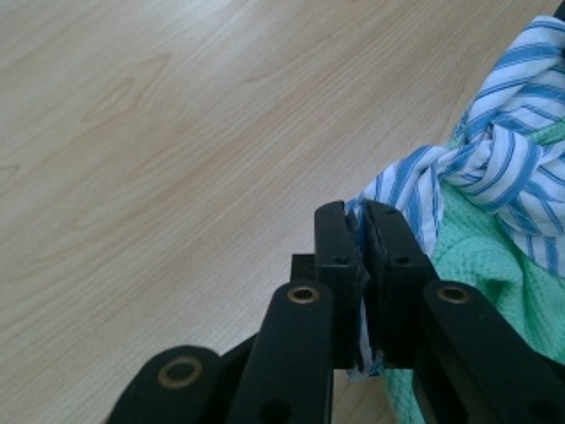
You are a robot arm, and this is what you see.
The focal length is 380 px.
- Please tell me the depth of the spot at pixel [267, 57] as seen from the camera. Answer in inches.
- roughly 8.8 in
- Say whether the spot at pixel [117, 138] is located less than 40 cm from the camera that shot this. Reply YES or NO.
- YES
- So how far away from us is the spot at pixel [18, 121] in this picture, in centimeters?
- roughly 21.6 cm
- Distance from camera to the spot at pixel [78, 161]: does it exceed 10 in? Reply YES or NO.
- NO
